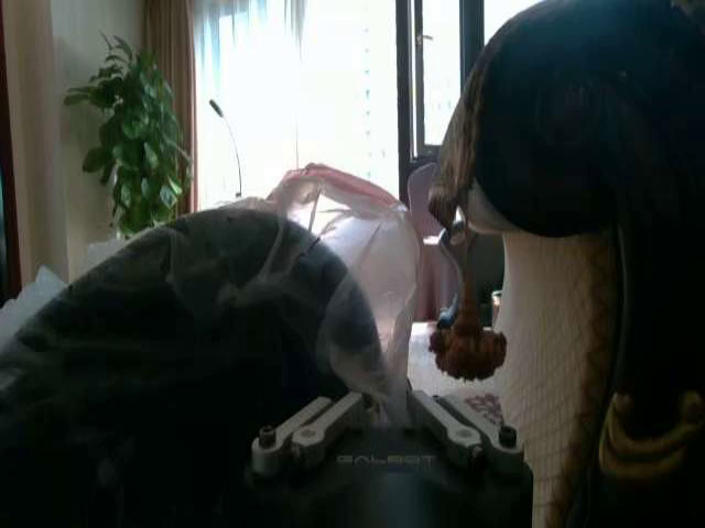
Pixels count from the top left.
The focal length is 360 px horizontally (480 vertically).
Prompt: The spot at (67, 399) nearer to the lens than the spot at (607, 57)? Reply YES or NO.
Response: YES

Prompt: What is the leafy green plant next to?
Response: The curtain by the window

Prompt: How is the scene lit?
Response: Backlit by bright windows, with a dark foreground

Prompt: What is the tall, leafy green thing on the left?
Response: A plant

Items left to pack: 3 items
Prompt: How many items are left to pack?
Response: 3 items

